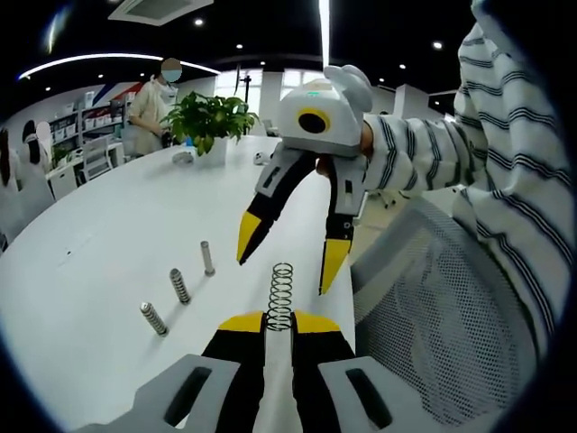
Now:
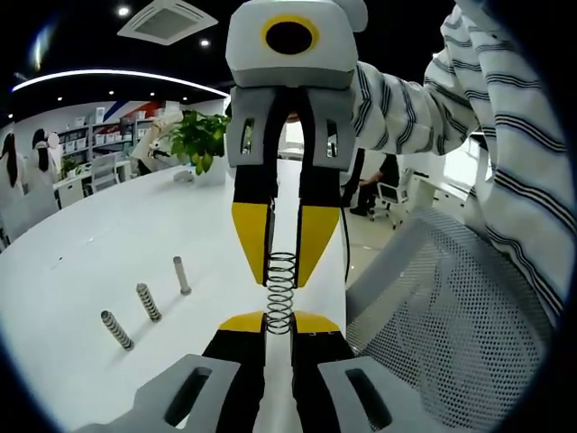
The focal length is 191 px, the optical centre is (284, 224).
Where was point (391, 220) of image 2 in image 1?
[384, 199]
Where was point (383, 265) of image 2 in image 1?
[383, 245]
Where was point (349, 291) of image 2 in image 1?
[353, 267]
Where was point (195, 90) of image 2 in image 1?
[186, 69]
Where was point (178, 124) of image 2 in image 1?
[176, 105]
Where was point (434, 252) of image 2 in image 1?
[426, 236]
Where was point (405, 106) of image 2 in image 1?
moved
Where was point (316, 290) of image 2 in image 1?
hidden
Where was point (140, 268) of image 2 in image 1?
[158, 253]
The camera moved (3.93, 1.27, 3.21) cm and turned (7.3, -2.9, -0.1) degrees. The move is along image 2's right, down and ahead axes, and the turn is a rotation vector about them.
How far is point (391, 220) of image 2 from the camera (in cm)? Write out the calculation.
In image 1: (384, 199)
Lens distortion: too large to triangulate
Estimated depth ~ 271.6 cm
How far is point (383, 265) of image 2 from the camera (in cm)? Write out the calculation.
In image 1: (383, 245)
Lens distortion: too large to triangulate
Estimated depth ~ 22.9 cm
